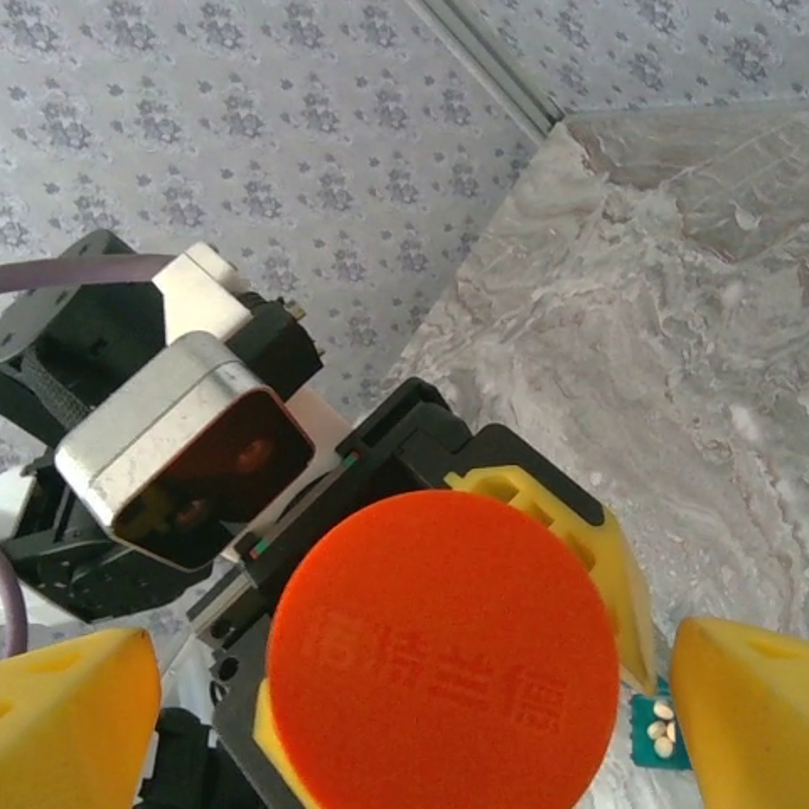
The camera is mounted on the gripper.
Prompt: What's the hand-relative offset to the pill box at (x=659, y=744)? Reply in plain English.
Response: That's 139 mm to the right, 251 mm down and 176 mm forward.

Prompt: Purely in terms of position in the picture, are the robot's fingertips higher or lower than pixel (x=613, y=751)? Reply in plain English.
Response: The robot's fingertips are higher in the picture.

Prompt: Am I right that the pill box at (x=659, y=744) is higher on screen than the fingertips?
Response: No.

